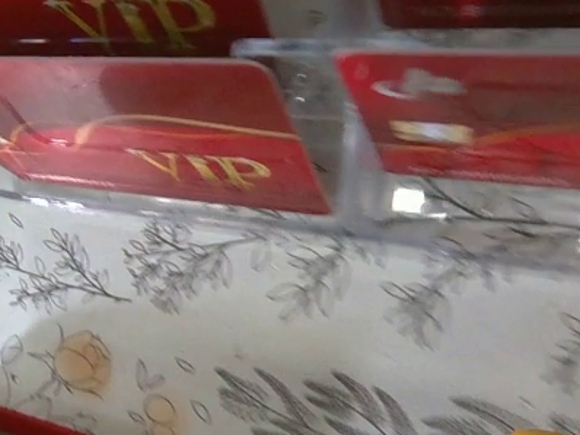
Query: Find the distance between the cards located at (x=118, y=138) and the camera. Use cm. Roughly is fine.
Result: Maybe 11 cm.
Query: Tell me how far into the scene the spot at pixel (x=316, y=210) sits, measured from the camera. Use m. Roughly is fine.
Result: Around 0.12 m.
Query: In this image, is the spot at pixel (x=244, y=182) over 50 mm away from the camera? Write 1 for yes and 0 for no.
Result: 1
